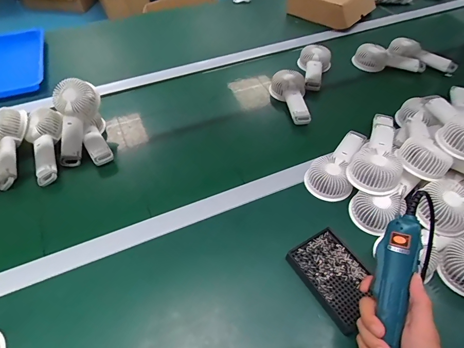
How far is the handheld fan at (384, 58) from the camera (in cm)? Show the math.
Edge pixels: (354, 54), (425, 70)
True size ~ 20.7 cm
Size in pixels = sqrt((425 - 354)**2 + (70 - 54)**2) = 73 px
Focal length ~ 320 px
Distance from the camera = focal length * true size / size in pixels = 320 * 20.7 / 73 = 90.7 cm
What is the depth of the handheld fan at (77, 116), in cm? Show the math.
Edge pixels: (68, 78), (79, 165)
True size ~ 18.3 cm
Size in pixels = sqrt((79 - 68)**2 + (165 - 78)**2) = 88 px
Distance from the camera = focal length * true size / size in pixels = 320 * 18.3 / 88 = 66.5 cm
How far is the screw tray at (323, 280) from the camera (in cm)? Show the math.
Edge pixels: (292, 248), (356, 332)
True size ~ 16.4 cm
Size in pixels = sqrt((356 - 292)**2 + (332 - 248)**2) = 106 px
Distance from the camera = focal length * true size / size in pixels = 320 * 16.4 / 106 = 49.5 cm
